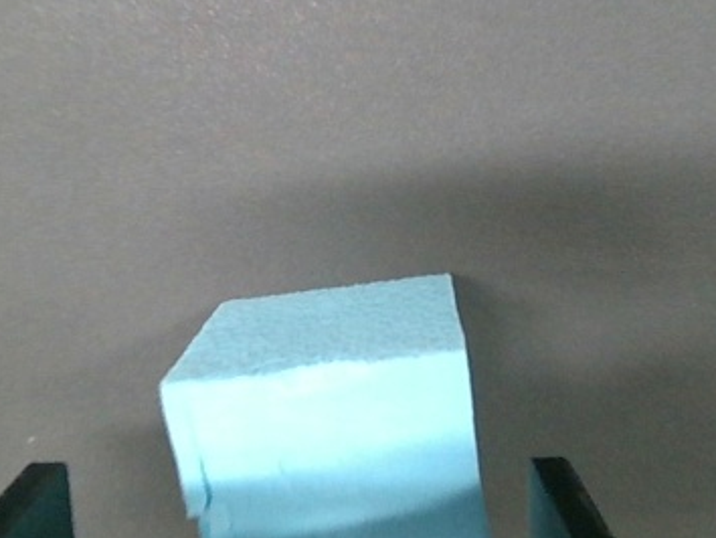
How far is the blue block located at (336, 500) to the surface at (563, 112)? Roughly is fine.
~0.10 m

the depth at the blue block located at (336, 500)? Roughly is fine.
~0.14 m

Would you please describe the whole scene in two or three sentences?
A pale blue block with a slightly rough top face and a torn-looking lower left edge sits on a plain grey-brown surface. Two dark fingertips show at the bottom left and bottom right, on either side of the block. Soft shadows fall across the surface behind it.

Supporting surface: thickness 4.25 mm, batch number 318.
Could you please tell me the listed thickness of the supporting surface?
The supporting surface is listed as 4.25 mm thick.

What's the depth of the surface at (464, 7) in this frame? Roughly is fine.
~0.18 m

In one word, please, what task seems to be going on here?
Grasping

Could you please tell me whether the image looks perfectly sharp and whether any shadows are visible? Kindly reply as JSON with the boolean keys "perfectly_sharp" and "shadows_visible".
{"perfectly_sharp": false, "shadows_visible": true}

